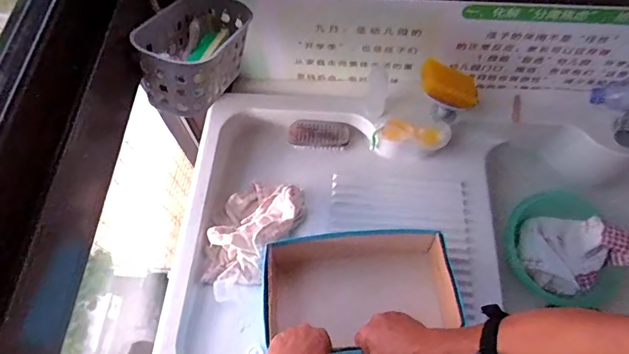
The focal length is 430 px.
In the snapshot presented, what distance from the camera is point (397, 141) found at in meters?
0.841

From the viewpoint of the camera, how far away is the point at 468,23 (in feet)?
2.476

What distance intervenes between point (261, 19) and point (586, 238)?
0.758 meters

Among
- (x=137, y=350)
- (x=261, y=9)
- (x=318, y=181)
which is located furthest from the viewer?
(x=137, y=350)

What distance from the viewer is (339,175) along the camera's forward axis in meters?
0.868

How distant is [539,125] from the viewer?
35.42 inches

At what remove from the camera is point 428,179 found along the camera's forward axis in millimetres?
853

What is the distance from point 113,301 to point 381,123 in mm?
817

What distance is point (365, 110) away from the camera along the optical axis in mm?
845

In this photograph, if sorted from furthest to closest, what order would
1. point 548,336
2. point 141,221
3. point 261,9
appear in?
point 141,221 > point 261,9 > point 548,336

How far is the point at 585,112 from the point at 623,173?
140 millimetres

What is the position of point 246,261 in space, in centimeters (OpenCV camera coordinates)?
(-12.0, 14.9, 76.0)

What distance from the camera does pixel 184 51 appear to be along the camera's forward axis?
26.34 inches

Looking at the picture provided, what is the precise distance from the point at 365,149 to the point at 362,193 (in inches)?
3.82

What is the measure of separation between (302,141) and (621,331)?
0.627 m

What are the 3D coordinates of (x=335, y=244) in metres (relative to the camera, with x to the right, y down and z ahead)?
(0.036, 0.117, 0.745)

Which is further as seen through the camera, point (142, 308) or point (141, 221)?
point (141, 221)

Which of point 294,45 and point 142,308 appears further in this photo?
point 142,308

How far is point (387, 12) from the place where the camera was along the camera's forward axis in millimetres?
733

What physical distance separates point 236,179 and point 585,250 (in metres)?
0.697

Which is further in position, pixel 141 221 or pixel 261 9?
pixel 141 221

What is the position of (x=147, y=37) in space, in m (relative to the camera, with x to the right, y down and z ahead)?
(-0.232, -0.195, 0.601)

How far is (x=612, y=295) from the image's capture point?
2.703 ft
